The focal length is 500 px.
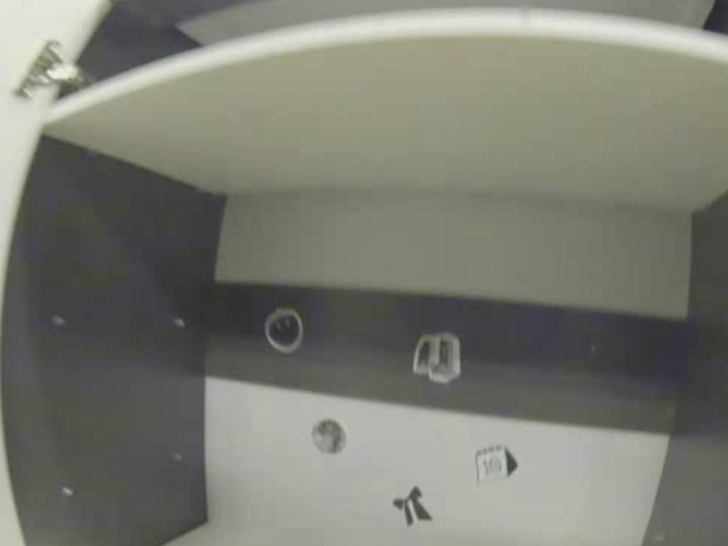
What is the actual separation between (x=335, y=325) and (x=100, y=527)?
33.1cm

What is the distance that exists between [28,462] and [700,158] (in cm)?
54.6

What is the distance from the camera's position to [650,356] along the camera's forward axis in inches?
14.89

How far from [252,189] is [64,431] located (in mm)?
337

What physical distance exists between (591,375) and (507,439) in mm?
104

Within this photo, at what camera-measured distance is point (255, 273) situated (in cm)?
54.7

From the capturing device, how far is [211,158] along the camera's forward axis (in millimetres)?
415

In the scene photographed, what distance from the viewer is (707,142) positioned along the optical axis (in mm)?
238

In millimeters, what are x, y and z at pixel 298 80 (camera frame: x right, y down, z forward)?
(-41, -131, 266)

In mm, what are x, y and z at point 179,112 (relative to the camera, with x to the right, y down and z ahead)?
(-131, -135, 311)

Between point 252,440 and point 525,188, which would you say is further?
point 252,440

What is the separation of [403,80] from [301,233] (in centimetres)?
30.2

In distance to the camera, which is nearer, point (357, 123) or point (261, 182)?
point (357, 123)

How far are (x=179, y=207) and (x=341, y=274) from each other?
0.648 ft

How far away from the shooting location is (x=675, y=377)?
0.36m

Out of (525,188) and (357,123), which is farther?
(525,188)

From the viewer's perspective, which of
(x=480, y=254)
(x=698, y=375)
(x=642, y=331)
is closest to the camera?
(x=698, y=375)

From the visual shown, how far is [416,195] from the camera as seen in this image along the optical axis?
495mm

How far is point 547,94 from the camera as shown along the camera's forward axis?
24.3cm

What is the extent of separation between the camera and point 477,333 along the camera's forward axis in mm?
443

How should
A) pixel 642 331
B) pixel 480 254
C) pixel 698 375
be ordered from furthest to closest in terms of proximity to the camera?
pixel 480 254 > pixel 642 331 > pixel 698 375

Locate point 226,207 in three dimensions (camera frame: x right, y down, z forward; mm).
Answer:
(-169, -96, 580)

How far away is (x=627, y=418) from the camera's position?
0.37 meters
